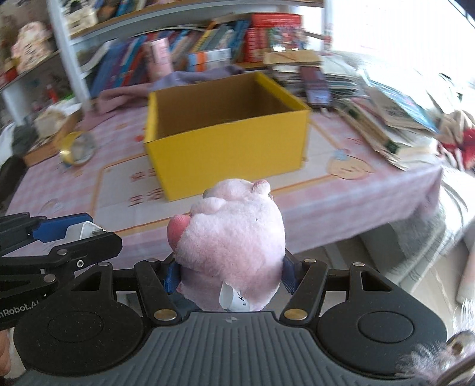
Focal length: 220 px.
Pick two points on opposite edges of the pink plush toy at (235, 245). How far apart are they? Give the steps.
Real span: about 5.8 cm
Opposite edges: (170, 245), (285, 245)
Apparent span = 285 - 170 = 115 px
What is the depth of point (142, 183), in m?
0.39
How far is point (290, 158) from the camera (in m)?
0.36
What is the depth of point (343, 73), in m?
0.55
